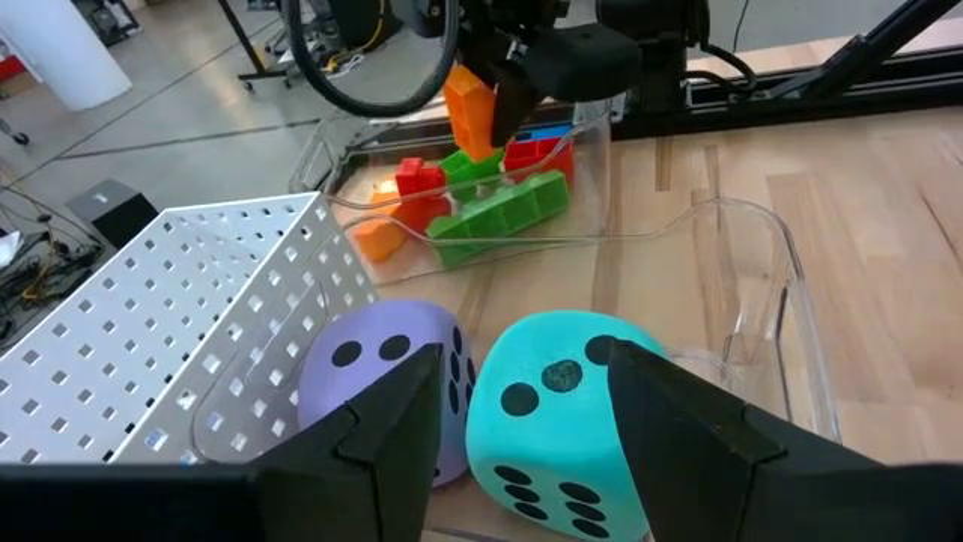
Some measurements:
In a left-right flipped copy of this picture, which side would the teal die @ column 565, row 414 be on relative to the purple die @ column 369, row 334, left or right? Left
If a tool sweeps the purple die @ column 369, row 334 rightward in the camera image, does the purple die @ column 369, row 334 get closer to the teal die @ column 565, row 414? Yes
